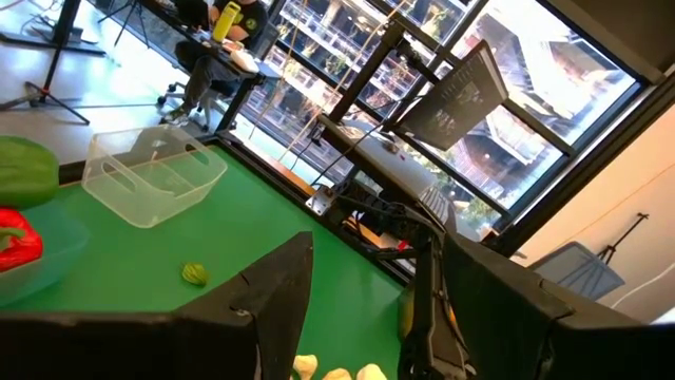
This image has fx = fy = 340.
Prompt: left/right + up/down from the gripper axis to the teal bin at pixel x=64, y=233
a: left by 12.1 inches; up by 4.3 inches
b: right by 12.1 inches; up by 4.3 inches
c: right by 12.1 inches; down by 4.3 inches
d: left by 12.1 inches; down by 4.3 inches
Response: d

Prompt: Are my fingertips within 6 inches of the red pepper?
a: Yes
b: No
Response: b

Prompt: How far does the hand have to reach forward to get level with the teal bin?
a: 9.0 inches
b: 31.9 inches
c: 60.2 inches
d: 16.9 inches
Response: a

